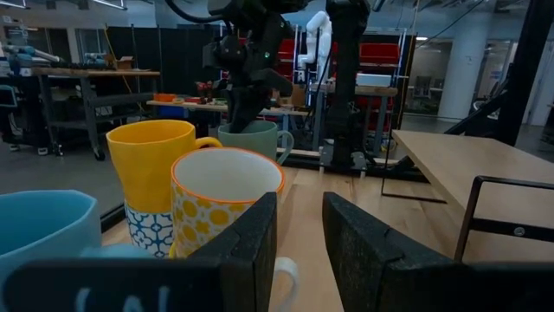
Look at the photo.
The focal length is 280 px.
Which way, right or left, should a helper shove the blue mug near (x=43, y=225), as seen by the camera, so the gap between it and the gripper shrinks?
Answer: Right
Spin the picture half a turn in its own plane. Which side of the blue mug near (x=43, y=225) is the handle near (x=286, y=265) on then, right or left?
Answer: Left
